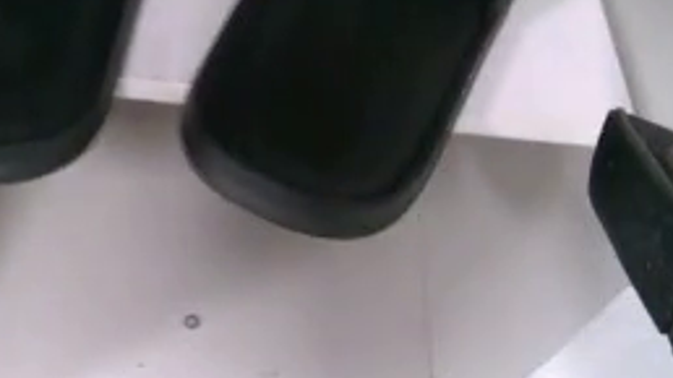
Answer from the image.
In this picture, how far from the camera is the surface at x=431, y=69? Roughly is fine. Around 25cm
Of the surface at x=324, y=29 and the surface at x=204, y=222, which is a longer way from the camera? The surface at x=204, y=222
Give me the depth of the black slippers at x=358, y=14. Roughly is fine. Around 25cm
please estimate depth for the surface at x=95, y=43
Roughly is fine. Around 23cm
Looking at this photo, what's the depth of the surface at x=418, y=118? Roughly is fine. Around 24cm
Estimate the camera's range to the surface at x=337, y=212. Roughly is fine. Around 22cm
